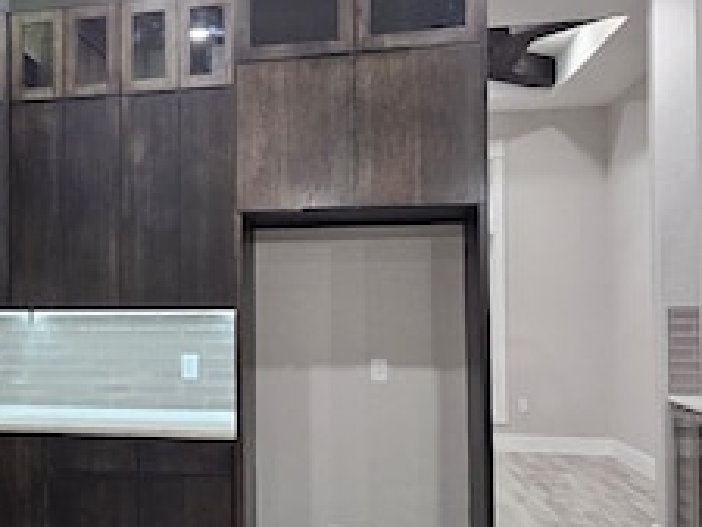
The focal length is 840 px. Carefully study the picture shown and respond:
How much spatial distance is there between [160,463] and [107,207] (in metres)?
1.16

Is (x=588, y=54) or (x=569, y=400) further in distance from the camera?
(x=569, y=400)

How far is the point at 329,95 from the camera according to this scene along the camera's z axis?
3.52m

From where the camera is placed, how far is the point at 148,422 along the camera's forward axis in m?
3.56

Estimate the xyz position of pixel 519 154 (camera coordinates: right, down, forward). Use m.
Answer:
(1.38, -0.96, 8.24)

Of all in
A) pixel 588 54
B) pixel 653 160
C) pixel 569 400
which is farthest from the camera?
pixel 569 400

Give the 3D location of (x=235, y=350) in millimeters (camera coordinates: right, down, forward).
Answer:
(-510, 376, 3605)

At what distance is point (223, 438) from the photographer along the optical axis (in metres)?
3.39

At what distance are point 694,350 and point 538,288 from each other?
127 inches

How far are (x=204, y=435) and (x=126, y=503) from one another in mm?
454

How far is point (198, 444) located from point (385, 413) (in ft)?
3.12

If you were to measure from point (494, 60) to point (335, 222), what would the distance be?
346 centimetres

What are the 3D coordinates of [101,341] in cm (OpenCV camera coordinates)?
(-121, 38, 393)

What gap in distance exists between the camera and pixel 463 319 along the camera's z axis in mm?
3977

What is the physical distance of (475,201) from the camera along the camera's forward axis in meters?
3.52

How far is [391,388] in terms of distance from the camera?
3983 mm

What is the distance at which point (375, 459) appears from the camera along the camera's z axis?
3962 mm

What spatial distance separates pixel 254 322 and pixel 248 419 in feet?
1.78

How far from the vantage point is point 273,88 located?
3533 mm

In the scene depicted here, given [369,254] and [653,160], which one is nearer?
[369,254]

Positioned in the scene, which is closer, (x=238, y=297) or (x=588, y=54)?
(x=238, y=297)

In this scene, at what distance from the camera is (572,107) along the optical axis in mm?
8244

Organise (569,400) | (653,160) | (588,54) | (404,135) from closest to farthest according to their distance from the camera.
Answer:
(404,135) → (653,160) → (588,54) → (569,400)
